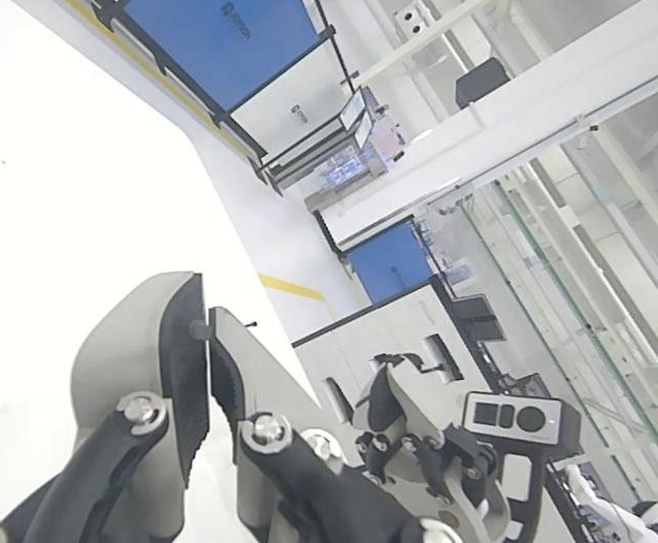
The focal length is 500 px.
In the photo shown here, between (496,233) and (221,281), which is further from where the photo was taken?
(496,233)

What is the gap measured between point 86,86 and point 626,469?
200.28 inches

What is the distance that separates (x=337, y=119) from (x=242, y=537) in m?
3.83

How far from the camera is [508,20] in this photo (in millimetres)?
4634

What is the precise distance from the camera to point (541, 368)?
4.62 metres

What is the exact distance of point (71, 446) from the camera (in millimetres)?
214

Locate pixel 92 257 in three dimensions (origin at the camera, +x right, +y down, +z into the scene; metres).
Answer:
(-0.173, -0.011, 0.316)

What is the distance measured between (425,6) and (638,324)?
321.1 centimetres

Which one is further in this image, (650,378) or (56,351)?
(650,378)

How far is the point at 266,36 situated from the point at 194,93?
525 mm

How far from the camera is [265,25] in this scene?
2681 millimetres

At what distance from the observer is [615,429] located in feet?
14.68

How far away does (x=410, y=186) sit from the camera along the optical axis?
12.411 ft

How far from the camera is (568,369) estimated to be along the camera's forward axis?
458.9 cm

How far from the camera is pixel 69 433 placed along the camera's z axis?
0.713 feet

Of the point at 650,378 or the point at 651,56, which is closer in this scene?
the point at 651,56

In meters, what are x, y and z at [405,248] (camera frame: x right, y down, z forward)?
(0.611, -0.184, 4.299)
